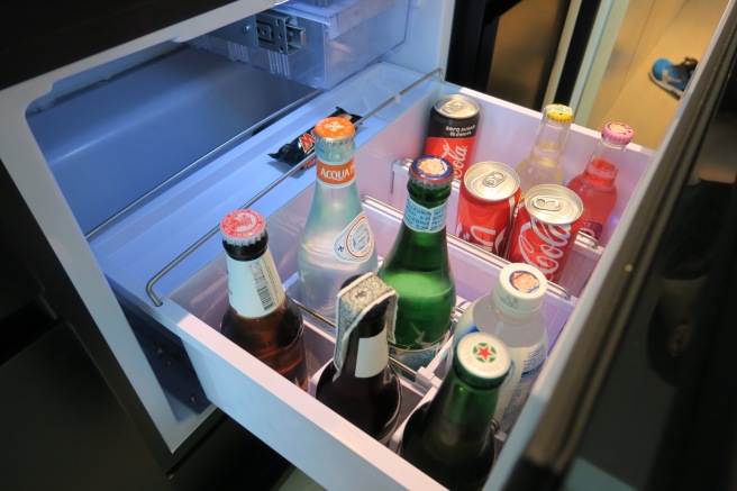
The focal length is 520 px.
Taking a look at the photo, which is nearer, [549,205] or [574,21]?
[549,205]

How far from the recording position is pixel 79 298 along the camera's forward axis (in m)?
0.42

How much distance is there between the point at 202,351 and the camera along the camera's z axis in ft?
1.59

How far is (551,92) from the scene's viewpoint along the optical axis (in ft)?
4.25

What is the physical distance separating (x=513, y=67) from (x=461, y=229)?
485 mm

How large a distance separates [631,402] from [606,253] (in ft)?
0.39

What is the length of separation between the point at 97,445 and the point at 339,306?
0.27m

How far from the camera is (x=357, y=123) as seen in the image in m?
0.70

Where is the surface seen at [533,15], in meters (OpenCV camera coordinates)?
(0.31, -0.44, 0.99)

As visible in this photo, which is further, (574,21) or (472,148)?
(574,21)

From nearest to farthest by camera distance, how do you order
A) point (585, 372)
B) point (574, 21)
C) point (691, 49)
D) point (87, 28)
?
point (585, 372), point (87, 28), point (574, 21), point (691, 49)

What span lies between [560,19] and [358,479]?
3.57ft

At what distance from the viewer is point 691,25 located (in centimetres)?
277

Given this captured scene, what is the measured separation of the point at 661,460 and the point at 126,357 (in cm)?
46

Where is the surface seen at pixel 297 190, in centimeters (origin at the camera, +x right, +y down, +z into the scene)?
(-9, -7, 63)

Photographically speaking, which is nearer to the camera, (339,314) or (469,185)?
(339,314)

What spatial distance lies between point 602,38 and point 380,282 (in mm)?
1167

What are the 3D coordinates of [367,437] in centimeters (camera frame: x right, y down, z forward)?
(0, 16, 42)

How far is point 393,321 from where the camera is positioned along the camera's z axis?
0.50 metres

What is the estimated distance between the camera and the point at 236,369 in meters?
0.46

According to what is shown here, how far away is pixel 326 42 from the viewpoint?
0.70 m

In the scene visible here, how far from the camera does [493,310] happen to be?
48 cm

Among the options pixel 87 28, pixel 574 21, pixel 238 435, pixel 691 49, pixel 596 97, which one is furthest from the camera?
pixel 691 49
